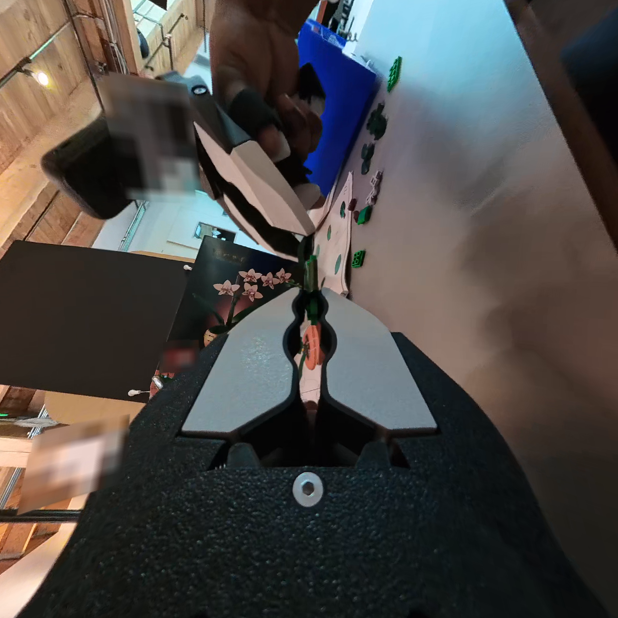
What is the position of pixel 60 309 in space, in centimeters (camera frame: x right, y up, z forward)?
(-47.2, 0.0, 49.5)

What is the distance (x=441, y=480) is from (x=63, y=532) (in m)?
7.00

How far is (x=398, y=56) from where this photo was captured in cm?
29.9

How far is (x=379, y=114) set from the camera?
1.002 ft

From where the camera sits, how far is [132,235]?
181.62 inches

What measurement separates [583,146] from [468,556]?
0.14 meters

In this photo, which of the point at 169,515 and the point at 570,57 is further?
the point at 570,57

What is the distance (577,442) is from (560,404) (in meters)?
0.01

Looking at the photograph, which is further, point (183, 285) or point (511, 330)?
point (183, 285)

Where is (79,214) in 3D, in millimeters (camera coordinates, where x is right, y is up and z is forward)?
(-3602, 1481, 4085)

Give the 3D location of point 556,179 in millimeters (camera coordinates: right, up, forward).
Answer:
(96, 50, 101)

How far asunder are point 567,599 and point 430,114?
0.849ft

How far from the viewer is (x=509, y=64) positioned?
13.8cm

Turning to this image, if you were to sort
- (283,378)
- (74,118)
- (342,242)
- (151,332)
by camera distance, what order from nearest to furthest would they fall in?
(283,378)
(342,242)
(151,332)
(74,118)

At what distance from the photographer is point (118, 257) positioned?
546 mm

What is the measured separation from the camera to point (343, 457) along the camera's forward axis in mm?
182

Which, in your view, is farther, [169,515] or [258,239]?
[258,239]

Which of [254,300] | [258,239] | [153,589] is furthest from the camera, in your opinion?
[254,300]

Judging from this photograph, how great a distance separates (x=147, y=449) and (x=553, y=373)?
12.3 centimetres

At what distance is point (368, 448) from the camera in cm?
6.0

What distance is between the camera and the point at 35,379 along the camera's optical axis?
443 mm

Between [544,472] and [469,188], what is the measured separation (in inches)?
5.28

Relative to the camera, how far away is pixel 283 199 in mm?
129
